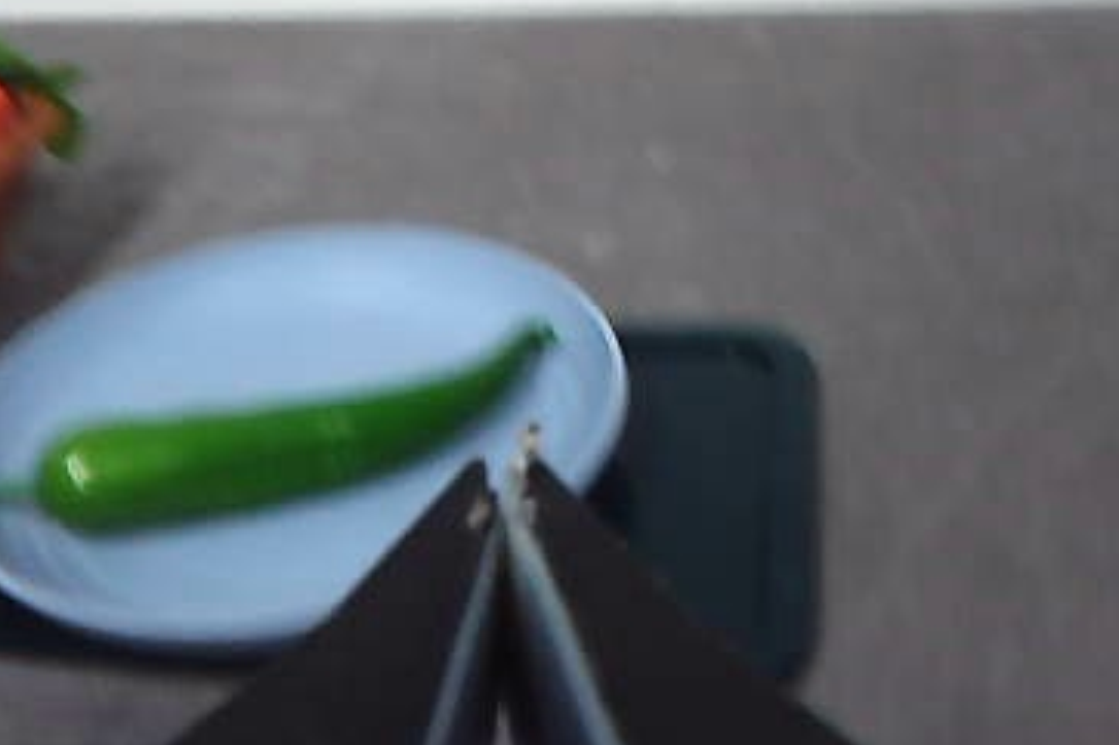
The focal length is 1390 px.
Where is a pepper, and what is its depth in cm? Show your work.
Location: (112, 477)
Endpoints: (29, 500), (507, 388)
Apparent size = sqrt((507 - 29)**2 + (500 - 388)**2) = 491 px
Actual size ~ 14.2 cm
Depth = focal length * actual size / apparent size = 1390 * 14.2 / 491 = 40.2 cm
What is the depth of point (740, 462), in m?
0.413
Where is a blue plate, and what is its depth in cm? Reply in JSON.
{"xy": [304, 310], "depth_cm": 49.3}
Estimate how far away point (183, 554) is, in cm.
39.0
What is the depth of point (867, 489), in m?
0.400
